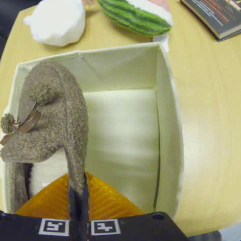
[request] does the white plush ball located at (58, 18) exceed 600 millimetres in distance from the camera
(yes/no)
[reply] no
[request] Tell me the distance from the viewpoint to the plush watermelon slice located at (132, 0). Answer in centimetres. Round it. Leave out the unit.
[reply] 25
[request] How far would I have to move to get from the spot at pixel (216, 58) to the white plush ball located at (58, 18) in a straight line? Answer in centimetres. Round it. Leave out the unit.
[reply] 37
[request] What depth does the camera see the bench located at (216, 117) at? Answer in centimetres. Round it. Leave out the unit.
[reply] 30
